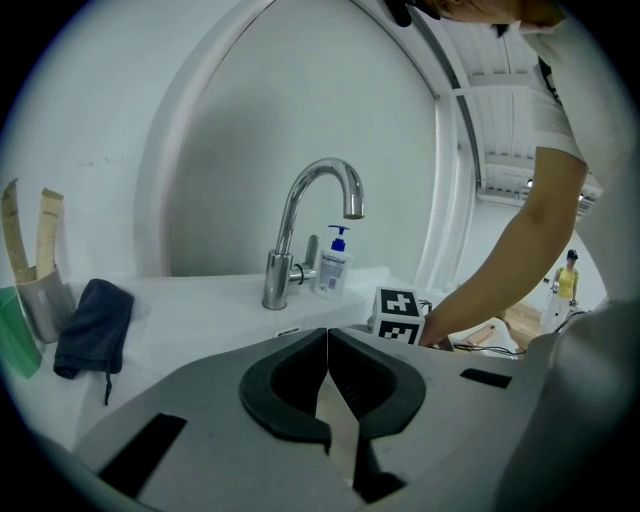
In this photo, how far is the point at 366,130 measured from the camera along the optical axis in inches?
21.29

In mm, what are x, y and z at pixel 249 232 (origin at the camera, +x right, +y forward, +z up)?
(-211, 402, 64)

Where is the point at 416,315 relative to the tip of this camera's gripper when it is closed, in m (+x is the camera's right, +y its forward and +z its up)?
(0.112, 0.061, -0.025)

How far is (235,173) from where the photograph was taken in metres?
0.34

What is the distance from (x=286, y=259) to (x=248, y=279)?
0.327 feet

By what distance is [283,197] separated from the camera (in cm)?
43.2

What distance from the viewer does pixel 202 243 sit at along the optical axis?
335 millimetres

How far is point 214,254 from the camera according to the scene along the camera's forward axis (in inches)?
14.16

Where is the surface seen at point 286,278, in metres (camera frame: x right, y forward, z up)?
(-0.067, 0.267, -0.043)

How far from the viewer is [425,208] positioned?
105.9 cm

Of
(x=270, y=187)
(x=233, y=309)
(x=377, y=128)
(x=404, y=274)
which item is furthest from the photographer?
(x=404, y=274)

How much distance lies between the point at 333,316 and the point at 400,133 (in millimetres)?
1009

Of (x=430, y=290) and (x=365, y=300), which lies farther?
(x=430, y=290)

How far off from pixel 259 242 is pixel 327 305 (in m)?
0.27

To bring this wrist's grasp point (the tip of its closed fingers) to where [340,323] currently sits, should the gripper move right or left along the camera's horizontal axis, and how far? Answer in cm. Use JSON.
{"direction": "right", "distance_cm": 3.1}

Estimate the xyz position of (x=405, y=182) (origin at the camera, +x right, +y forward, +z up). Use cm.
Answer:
(49.7, 80.5, 44.2)

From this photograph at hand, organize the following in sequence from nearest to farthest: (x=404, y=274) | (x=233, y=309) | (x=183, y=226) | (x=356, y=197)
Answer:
(x=356, y=197) → (x=233, y=309) → (x=183, y=226) → (x=404, y=274)

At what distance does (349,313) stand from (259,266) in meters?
0.29

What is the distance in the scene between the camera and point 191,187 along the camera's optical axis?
0.28 metres

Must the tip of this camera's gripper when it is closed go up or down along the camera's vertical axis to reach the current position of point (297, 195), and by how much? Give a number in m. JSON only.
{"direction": "up", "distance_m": 0.148}

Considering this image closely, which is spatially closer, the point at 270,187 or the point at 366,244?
the point at 270,187

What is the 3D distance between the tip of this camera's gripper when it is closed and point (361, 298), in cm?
30.2

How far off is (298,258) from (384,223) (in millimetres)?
504

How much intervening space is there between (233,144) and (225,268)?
13.37 inches

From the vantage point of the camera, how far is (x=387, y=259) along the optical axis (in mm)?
849

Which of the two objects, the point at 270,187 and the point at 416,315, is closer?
the point at 416,315

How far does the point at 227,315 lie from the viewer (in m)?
0.22
